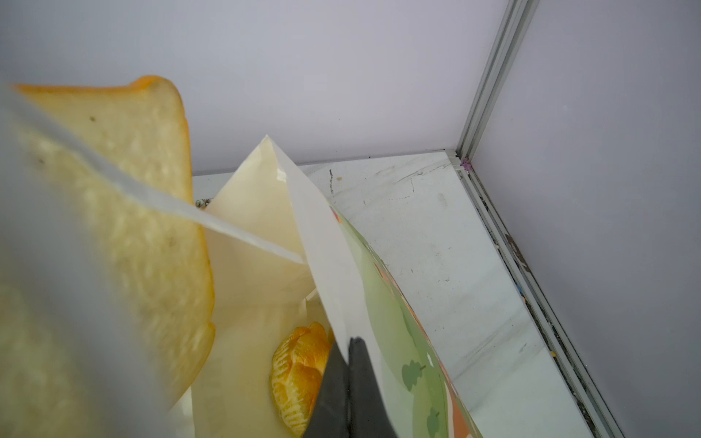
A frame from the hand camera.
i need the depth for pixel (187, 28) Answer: Its depth is about 38.8 centimeters.
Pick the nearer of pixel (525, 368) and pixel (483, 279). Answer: Pixel (525, 368) is in front.
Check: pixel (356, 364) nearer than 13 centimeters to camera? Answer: yep
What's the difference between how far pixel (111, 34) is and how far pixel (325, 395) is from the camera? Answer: Looks like 31.6 centimeters.
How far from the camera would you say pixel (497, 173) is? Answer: The depth is 51.6 centimeters.
